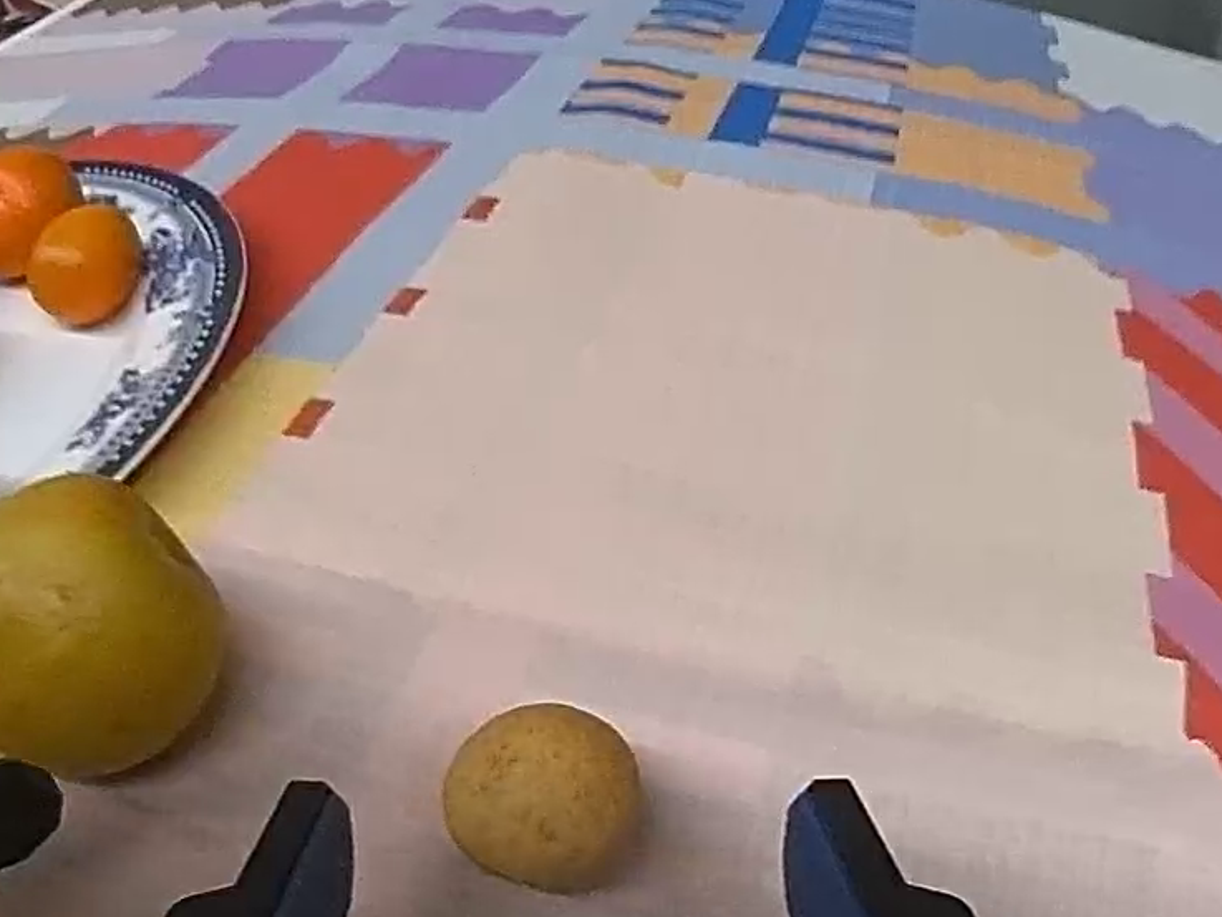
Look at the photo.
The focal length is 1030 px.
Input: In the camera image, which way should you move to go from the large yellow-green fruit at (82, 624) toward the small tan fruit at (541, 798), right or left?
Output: Right
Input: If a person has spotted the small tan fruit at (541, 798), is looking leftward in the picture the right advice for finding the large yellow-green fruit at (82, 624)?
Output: Yes
